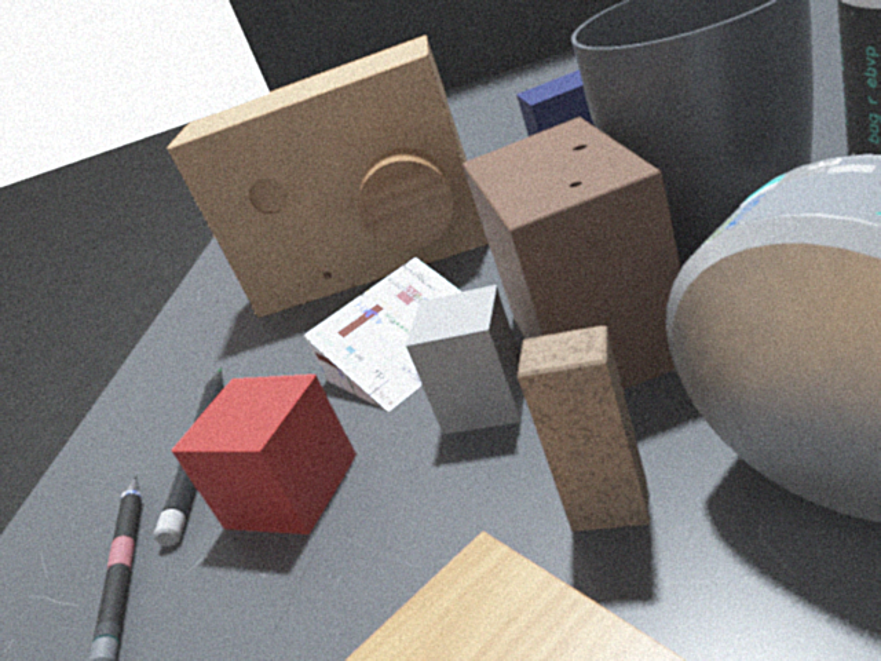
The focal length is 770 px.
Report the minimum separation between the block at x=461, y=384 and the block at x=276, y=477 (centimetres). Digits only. 3.3
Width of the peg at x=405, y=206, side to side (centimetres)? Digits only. 4.5
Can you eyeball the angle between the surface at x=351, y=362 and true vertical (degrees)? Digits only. 63
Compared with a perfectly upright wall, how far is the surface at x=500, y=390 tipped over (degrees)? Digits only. 0
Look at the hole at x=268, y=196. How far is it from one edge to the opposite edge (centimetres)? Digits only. 1.9
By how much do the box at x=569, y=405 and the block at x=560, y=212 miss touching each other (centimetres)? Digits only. 3.9
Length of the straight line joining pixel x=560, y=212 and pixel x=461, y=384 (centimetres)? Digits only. 6.9
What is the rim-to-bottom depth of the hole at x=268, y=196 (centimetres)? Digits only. 0.4
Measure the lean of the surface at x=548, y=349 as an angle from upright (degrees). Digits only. 90
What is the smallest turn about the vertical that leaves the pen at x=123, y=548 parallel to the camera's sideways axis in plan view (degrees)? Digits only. 76
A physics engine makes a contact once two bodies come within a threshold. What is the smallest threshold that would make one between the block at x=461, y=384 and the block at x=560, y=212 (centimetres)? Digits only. 0.6
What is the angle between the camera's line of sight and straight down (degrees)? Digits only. 61
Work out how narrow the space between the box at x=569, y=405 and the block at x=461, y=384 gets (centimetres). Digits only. 4.2
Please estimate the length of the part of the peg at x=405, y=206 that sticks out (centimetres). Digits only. 1.9
